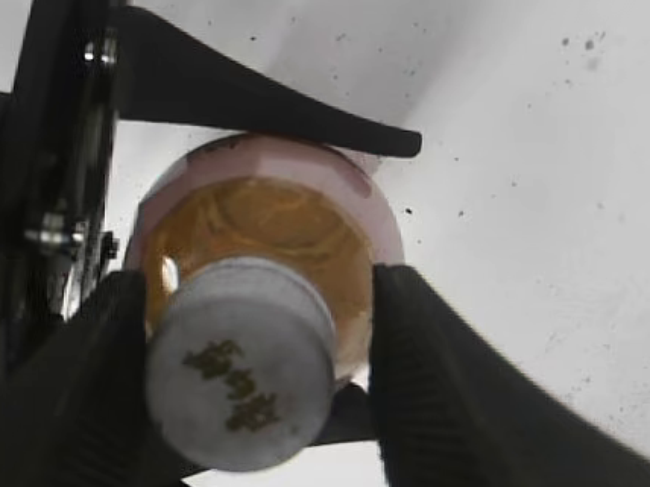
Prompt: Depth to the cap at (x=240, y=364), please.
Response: Measured from the camera, the cap at (x=240, y=364) is 10.5 centimeters away.

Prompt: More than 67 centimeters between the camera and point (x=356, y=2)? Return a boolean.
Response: False

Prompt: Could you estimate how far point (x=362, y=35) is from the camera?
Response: The distance from the camera to point (x=362, y=35) comes out to 30.5 centimeters.

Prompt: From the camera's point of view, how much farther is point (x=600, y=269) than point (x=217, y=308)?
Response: Taking point (x=217, y=308) as the reference, point (x=600, y=269) is farther away by 22.5 centimeters.

